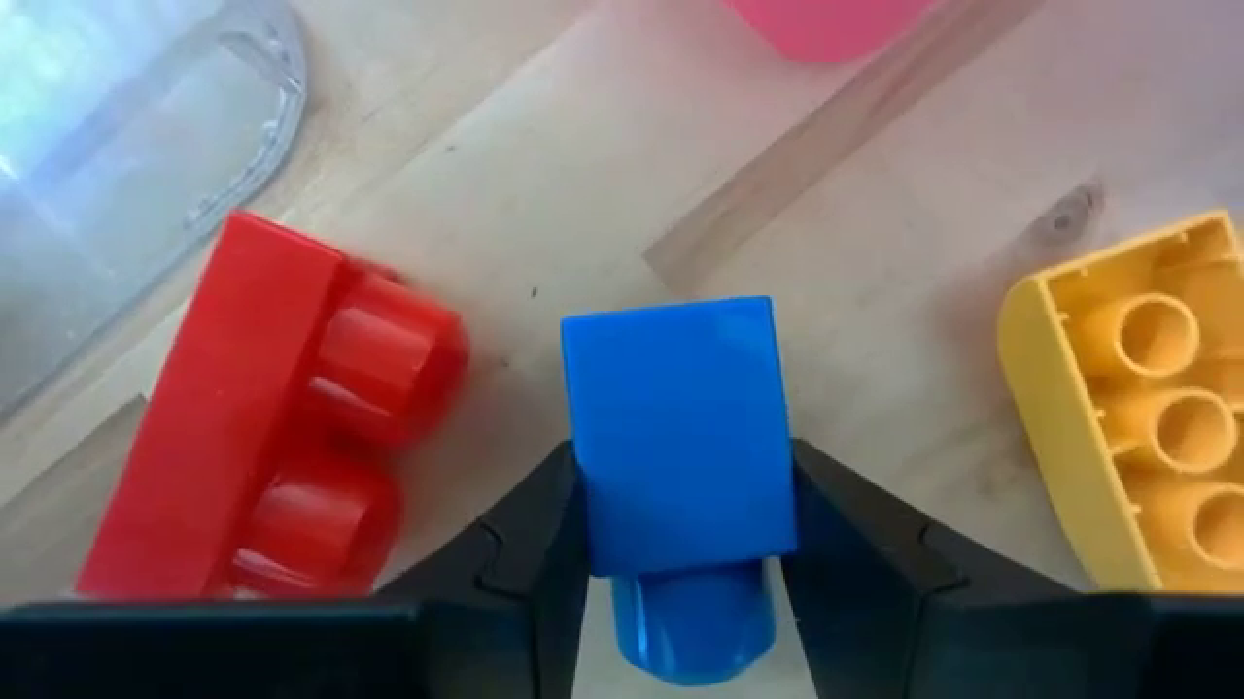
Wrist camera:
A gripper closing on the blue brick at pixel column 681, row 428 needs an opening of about 3.1 centimetres.
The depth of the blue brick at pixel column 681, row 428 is 8.9 centimetres.
